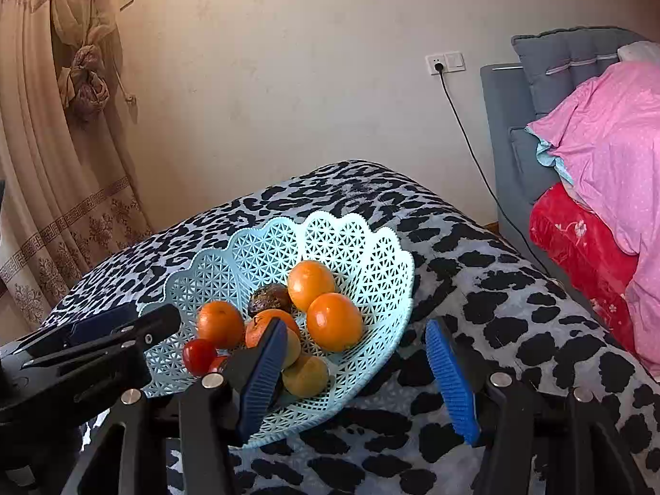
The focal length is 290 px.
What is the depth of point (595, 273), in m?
0.71
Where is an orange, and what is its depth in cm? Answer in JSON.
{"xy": [334, 321], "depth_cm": 18.2}
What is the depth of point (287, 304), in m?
0.23
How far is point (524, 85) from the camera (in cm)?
97.8
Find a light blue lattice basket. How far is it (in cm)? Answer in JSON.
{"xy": [371, 269], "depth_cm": 22.5}
